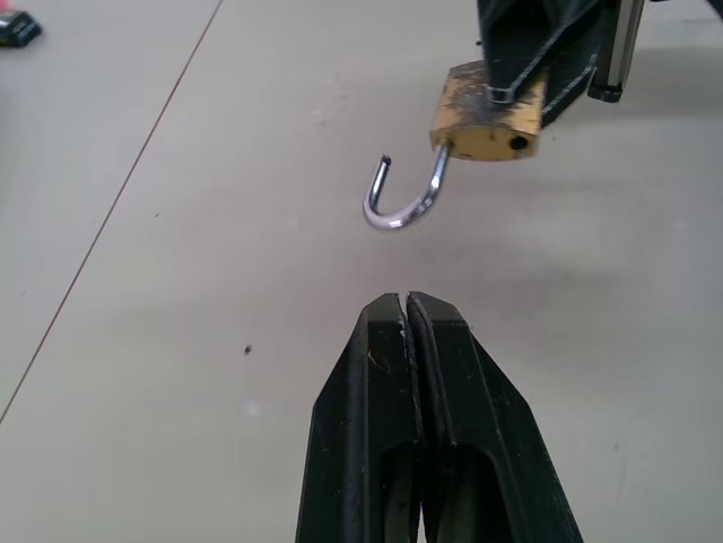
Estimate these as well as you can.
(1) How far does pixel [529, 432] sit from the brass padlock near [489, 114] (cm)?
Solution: roughly 7.2 cm
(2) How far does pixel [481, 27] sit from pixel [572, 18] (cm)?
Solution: roughly 2.1 cm
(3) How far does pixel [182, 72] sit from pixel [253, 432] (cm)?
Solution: roughly 25.0 cm
